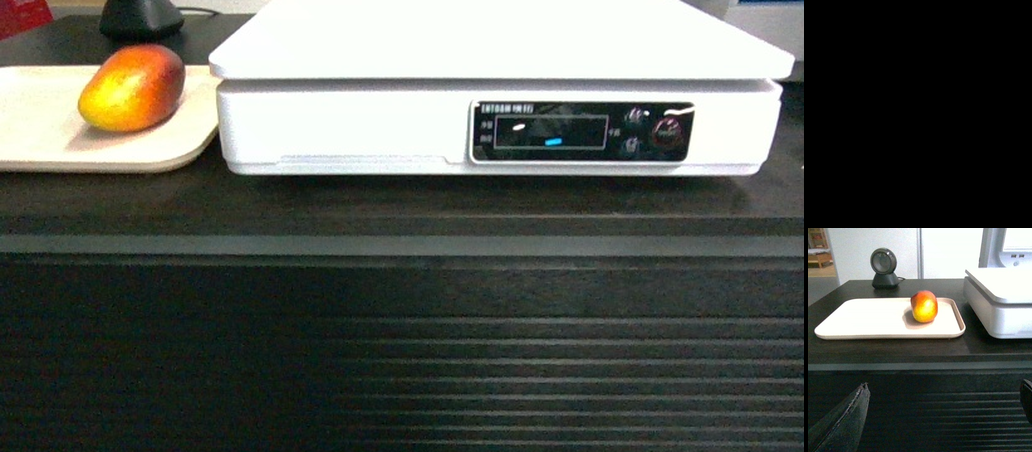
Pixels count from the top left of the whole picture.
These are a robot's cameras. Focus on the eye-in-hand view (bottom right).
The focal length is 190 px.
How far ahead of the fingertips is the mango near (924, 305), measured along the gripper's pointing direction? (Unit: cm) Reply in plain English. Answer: Counting only the direction the gripper points, the mango near (924, 305) is ahead of the jaw tips by 30.4 cm.
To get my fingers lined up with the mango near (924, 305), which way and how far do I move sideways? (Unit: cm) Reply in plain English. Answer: The horizontal offset in the image from the tool tip to the mango near (924, 305) is 1.0 cm left.
